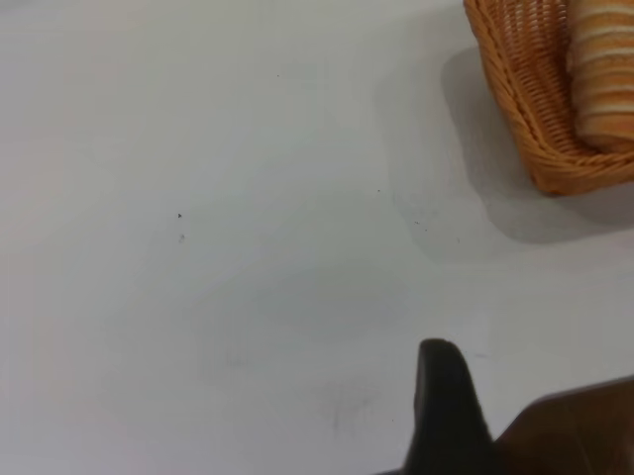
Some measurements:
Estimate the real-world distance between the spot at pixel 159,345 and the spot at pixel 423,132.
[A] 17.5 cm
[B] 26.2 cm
[B] 26.2 cm
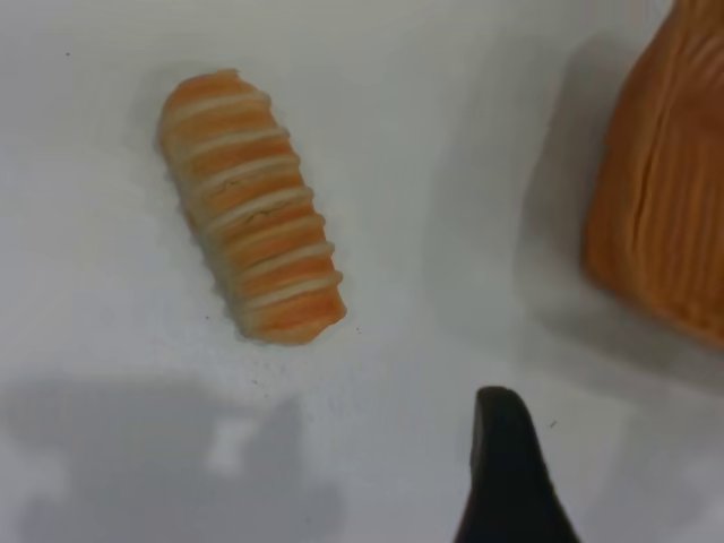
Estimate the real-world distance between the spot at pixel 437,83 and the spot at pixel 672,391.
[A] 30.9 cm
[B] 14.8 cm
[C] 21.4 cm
[C] 21.4 cm
